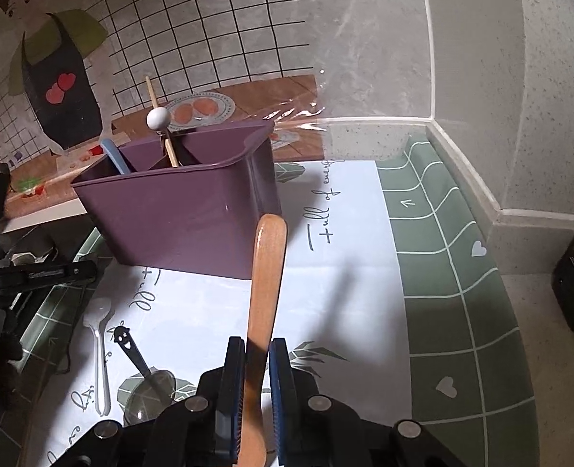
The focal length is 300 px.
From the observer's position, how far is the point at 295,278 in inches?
9.43

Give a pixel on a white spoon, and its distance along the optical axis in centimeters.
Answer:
[100, 348], 20.6 centimeters

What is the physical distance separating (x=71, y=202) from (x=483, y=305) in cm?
64.2

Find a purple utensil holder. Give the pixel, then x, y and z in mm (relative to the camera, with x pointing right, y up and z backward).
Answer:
(181, 214), at (-79, 15, -213)

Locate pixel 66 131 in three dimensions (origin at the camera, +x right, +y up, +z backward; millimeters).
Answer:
(-380, 197, -393)

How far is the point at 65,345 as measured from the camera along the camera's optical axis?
0.688ft

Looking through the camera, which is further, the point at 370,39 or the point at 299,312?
the point at 370,39

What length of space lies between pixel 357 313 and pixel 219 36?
342 millimetres

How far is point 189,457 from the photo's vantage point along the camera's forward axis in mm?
52

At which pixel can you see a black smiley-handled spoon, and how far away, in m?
[143, 372], 0.185 m

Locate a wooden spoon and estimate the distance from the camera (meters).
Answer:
(267,281), 0.098 meters

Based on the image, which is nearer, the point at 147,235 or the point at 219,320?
the point at 219,320

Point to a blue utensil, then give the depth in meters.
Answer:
[114,154], 0.274 meters

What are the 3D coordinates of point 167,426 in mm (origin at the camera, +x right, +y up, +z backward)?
(-29, -48, -58)

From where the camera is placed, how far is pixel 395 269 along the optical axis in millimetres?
231

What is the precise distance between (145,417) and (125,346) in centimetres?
7.1

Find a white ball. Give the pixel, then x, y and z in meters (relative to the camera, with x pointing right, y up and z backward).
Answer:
(157, 119), at (-0.107, 0.101, -0.222)

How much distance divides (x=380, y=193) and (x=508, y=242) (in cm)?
15.5

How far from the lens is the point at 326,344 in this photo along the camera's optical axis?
0.623 ft

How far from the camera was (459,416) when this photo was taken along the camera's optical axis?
0.429 ft

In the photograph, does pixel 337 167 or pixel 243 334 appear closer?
pixel 243 334

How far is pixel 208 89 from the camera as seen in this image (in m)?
0.350

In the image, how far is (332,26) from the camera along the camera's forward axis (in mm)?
281
